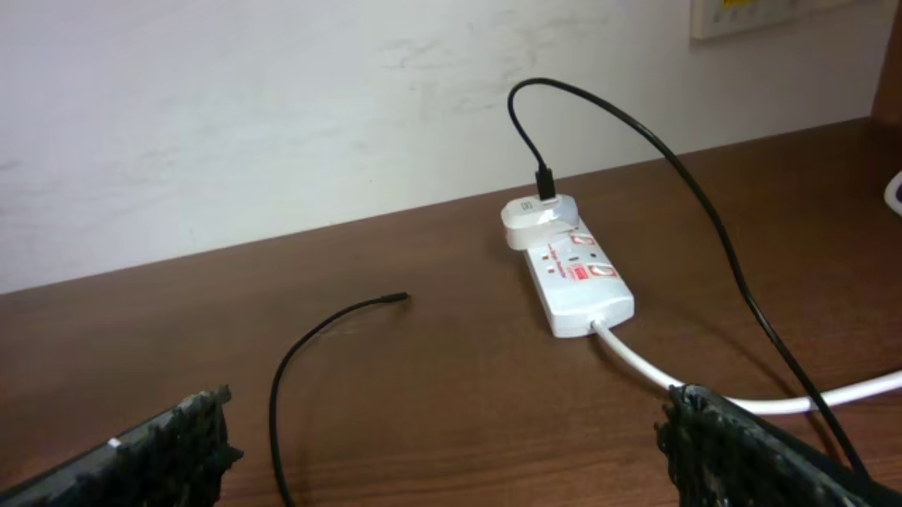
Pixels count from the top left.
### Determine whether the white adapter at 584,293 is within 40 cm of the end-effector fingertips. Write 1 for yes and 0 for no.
1

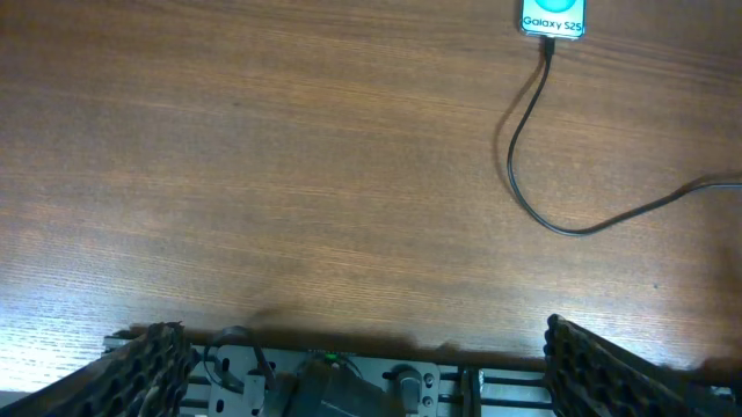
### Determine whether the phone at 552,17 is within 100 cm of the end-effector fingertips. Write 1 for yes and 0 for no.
1

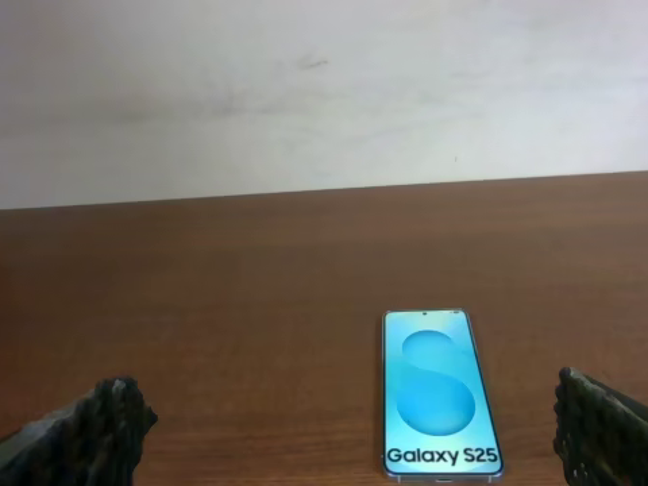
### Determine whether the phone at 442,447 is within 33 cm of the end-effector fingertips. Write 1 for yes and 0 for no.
1

